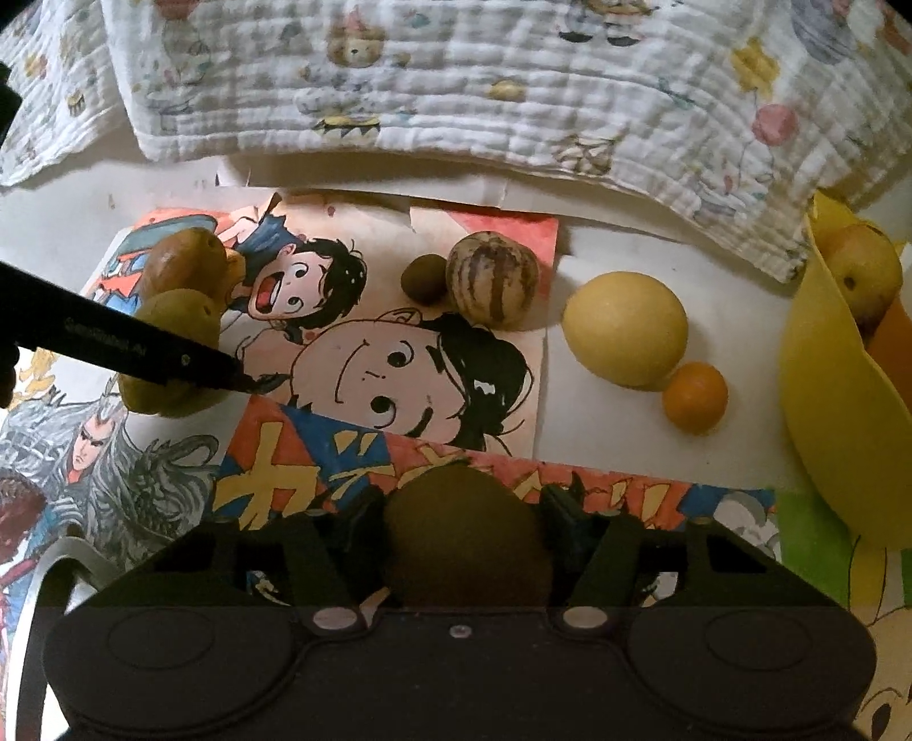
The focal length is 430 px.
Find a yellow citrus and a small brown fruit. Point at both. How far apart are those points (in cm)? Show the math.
Yellow citrus: pixel (626, 330), depth ≈ 18.1 cm
Small brown fruit: pixel (424, 277), depth ≈ 23.0 cm
Gap across the image ≈ 10.1 cm
Depth gap = 23.0 - 18.1 = 4.9 cm
Straight-line distance = sqrt(gap across the image^2 + depth gap^2) = sqrt(10.1^2 + 4.9^2) = 11.2 cm
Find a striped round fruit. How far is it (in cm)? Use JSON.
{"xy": [492, 279], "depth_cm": 19.4}
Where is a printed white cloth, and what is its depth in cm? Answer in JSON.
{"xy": [456, 85], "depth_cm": 16.9}
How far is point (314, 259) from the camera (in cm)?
25.9
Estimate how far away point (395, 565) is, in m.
0.113
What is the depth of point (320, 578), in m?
0.066
